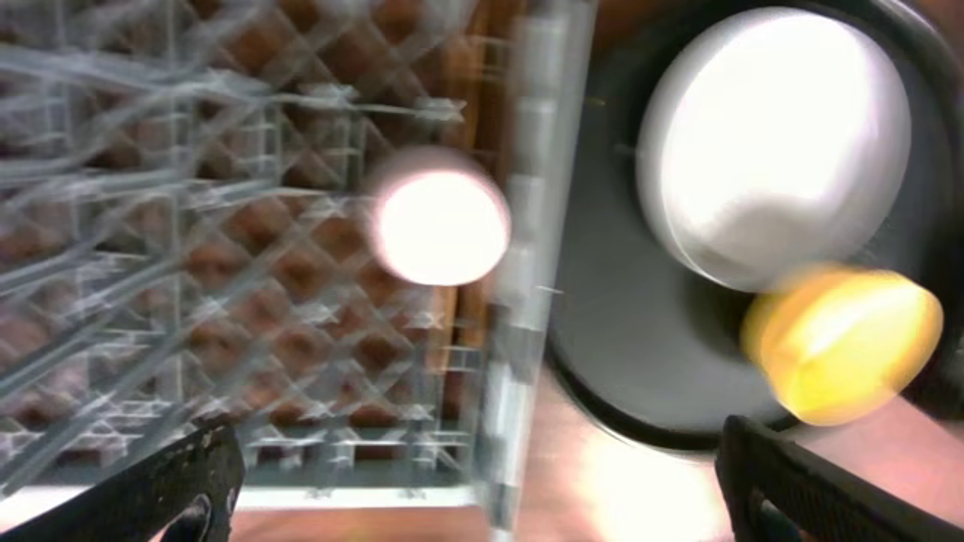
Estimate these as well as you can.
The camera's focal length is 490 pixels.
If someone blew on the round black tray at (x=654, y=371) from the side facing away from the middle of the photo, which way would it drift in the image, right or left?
left

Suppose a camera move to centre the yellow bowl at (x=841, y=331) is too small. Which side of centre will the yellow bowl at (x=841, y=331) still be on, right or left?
right

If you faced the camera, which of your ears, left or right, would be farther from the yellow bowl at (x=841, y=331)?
right

